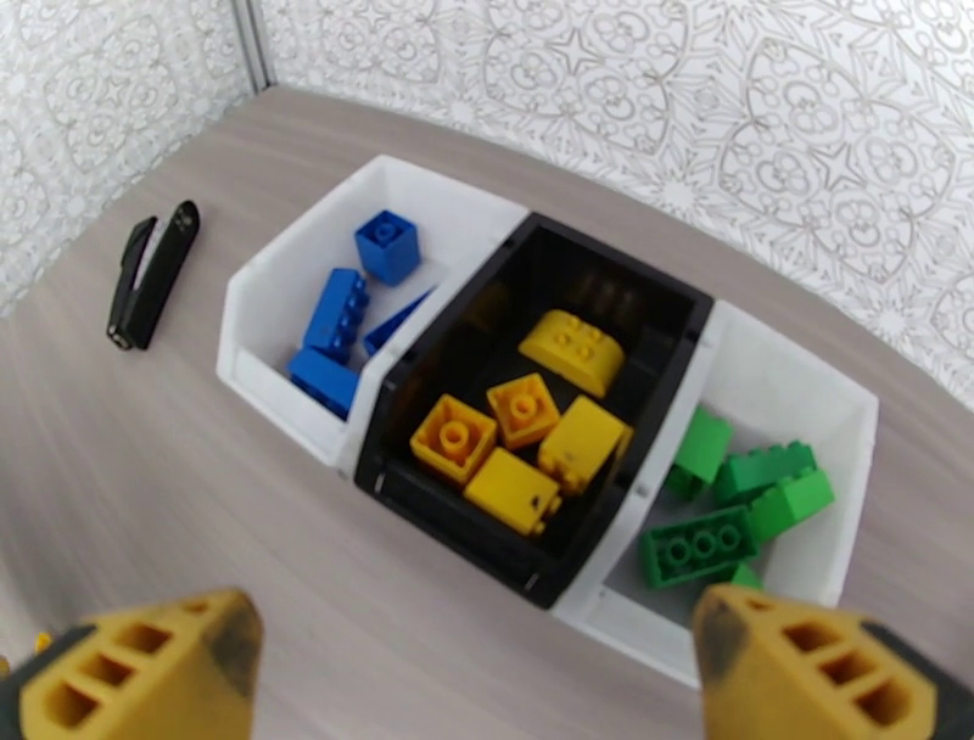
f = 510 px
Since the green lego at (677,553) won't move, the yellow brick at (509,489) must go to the right in the image to meet it.
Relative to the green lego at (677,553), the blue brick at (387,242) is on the left in the image.
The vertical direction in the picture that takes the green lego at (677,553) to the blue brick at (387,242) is up.
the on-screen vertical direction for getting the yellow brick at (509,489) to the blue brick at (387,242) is up
